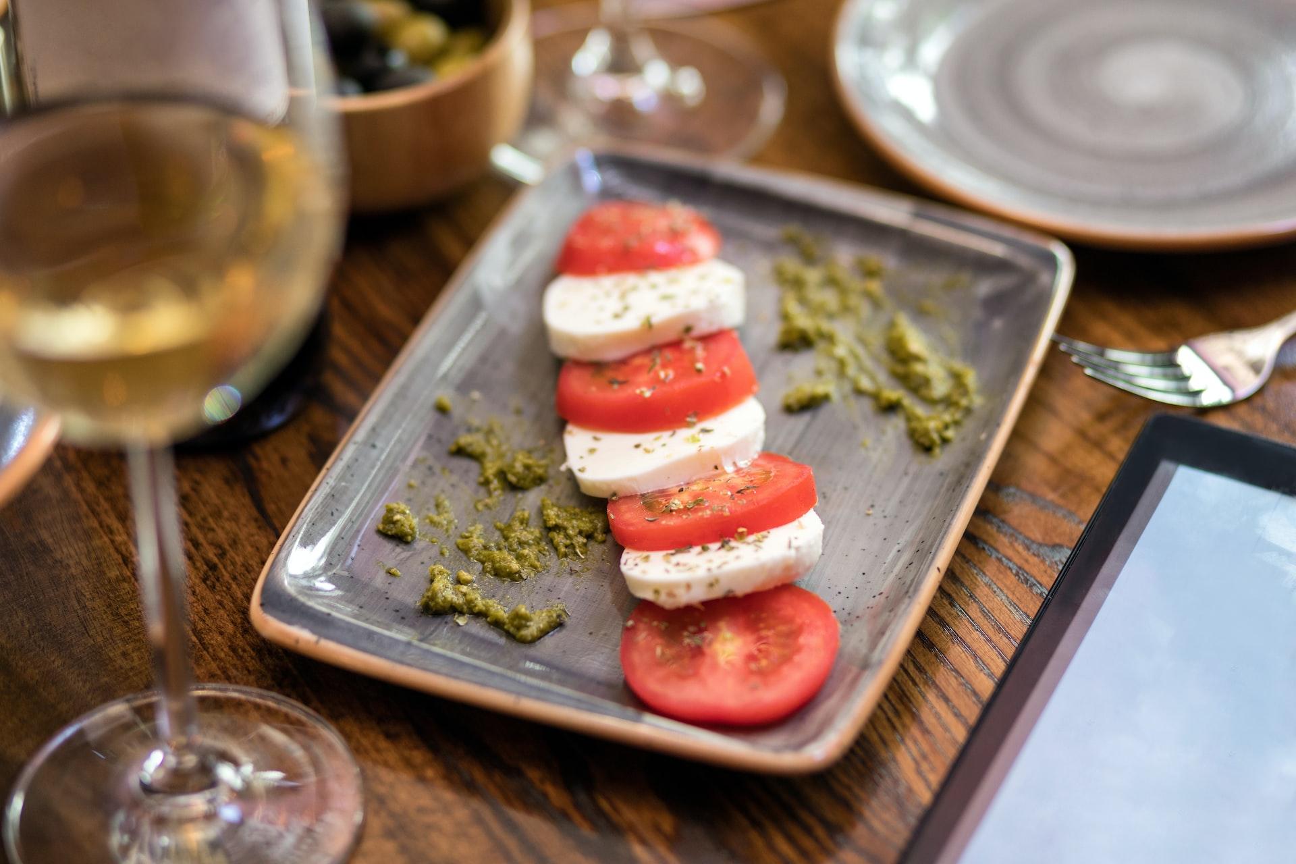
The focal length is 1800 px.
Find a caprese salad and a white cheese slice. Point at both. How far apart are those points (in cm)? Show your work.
Caprese salad: pixel (687, 469), depth ≈ 52.5 cm
White cheese slice: pixel (640, 308), depth ≈ 57.3 cm
Offset across the image ≈ 5.2 cm
Depth offset = 57.3 - 52.5 = 4.8 cm
Distance = √(offset across the image² + depth offset²) = √(5.2² + 4.8²) = 7.1 cm
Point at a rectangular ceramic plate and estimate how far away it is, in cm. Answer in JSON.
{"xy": [518, 385], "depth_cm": 57.7}
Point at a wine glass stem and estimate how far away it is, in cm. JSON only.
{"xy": [165, 621], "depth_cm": 42.5}
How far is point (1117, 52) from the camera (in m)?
0.70
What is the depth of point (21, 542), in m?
0.52
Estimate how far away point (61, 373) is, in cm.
38.4
